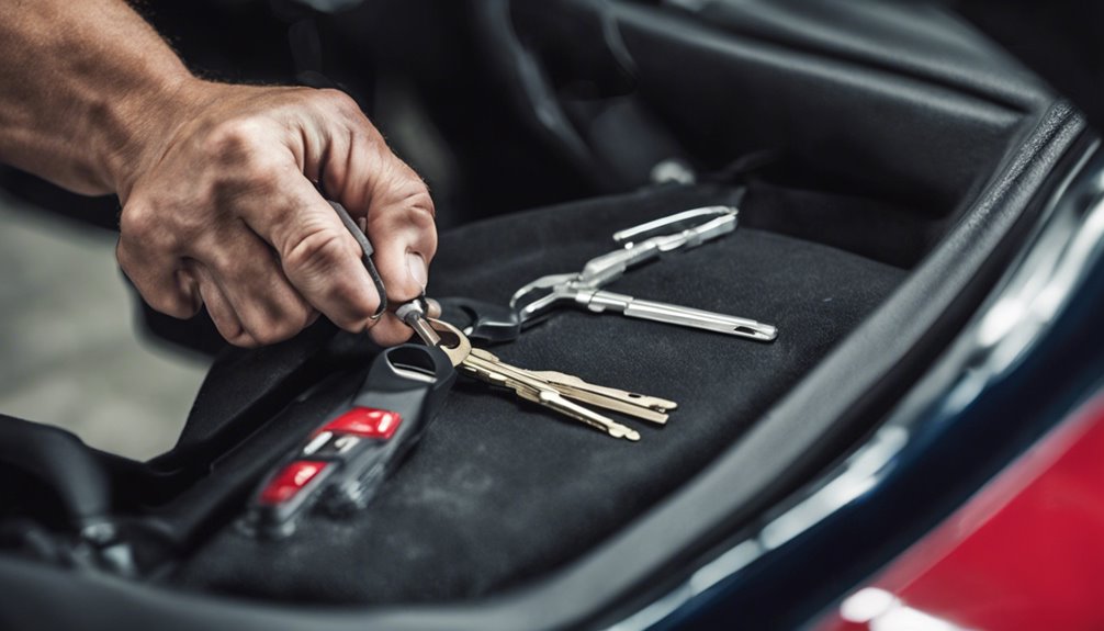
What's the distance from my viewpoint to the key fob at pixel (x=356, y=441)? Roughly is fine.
41 centimeters
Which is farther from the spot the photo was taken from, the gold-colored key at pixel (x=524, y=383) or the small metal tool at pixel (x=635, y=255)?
the small metal tool
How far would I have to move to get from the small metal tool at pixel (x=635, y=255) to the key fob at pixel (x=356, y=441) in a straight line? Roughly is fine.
14 centimeters
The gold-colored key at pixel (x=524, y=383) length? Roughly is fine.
7 centimeters
